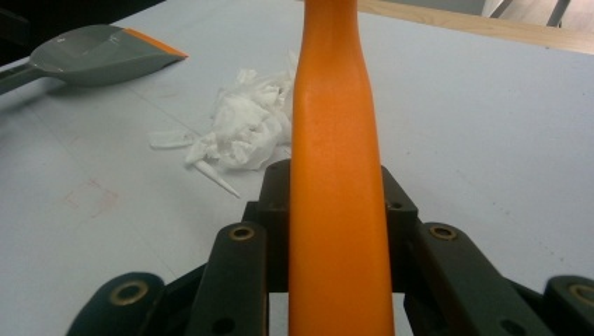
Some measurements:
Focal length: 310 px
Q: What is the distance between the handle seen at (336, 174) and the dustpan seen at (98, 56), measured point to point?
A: The segment joining the handle seen at (336, 174) and the dustpan seen at (98, 56) has a length of 47.5 cm.
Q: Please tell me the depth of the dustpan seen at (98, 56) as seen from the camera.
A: Seen from the camera, the dustpan seen at (98, 56) lies at a depth of 42.1 cm.
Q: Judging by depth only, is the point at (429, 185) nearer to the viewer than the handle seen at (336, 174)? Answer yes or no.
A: No.
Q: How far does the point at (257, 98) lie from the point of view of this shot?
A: The point at (257, 98) appears at a camera distance of 26.1 cm.
